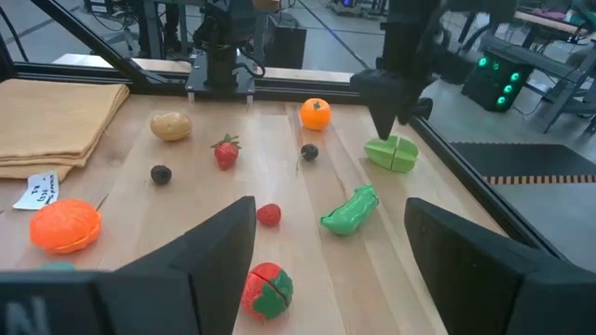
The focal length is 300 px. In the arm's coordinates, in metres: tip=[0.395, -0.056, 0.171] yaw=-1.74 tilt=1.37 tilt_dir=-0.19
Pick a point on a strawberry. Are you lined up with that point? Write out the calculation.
Strawberry: at (226, 147)
Spot straight below the gripper: below the image
Gap right in the image ≈ -0.089 m
Gap up in the image ≈ 0.270 m
Image right, in the arm's axes = (cos(yaw), sin(yaw)) = (cos(-1.74), sin(-1.74)) = (-0.168, -0.986)
Image up, in the arm's axes = (-sin(yaw), cos(yaw)) = (0.986, -0.168)
Move = gap right · image right + gap up · image up = -0.089 · (-0.168, -0.986) + 0.270 · (0.986, -0.168) = (0.281, 0.042) m
Goal = tip + move = (0.395, -0.056) + (0.281, 0.042) = (0.676, -0.014) m
Length of the move = √(0.281² + 0.042²) = 0.284 m
Lined up (within 0.02 m)? 0.284 ≥ 0.02, so no
